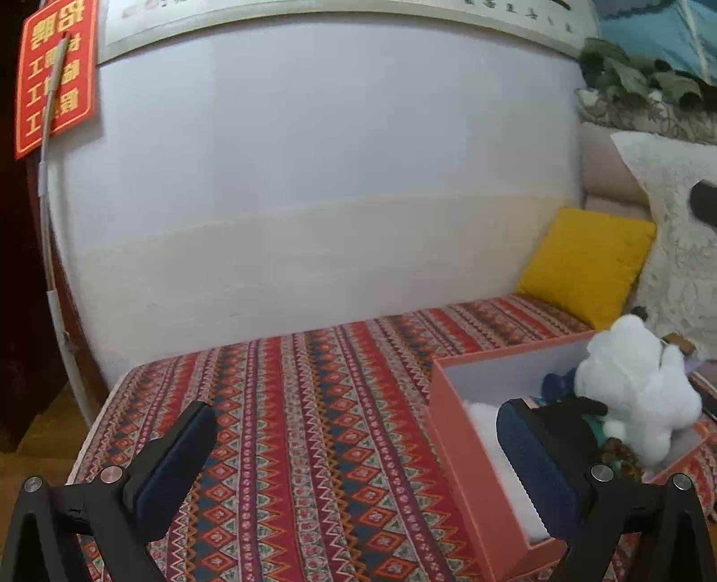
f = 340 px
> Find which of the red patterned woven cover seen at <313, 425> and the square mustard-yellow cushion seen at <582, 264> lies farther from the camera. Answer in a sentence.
Of the red patterned woven cover seen at <313, 425> and the square mustard-yellow cushion seen at <582, 264>, the camera is farther from the square mustard-yellow cushion.
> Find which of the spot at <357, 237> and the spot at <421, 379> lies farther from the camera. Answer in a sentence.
Of the spot at <357, 237> and the spot at <421, 379>, the camera is farther from the spot at <357, 237>.
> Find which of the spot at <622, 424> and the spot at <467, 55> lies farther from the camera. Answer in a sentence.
Of the spot at <622, 424> and the spot at <467, 55>, the camera is farther from the spot at <467, 55>.
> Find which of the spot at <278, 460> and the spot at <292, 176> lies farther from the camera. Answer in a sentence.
Of the spot at <278, 460> and the spot at <292, 176>, the camera is farther from the spot at <292, 176>.
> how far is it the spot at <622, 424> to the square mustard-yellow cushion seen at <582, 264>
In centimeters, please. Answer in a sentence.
The segment joining the spot at <622, 424> and the square mustard-yellow cushion seen at <582, 264> has a length of 56.5 cm.
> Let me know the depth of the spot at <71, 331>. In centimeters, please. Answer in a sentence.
In this image, the depth of the spot at <71, 331> is roughly 70.5 cm.
